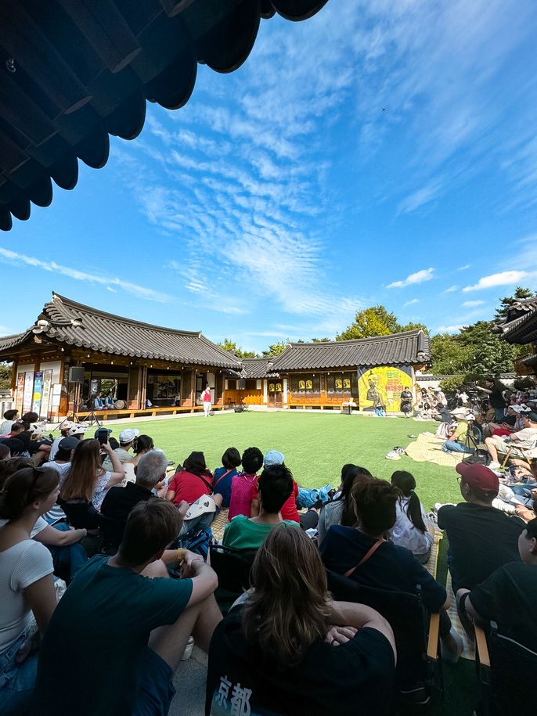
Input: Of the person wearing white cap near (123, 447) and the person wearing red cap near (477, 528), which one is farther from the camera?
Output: The person wearing white cap
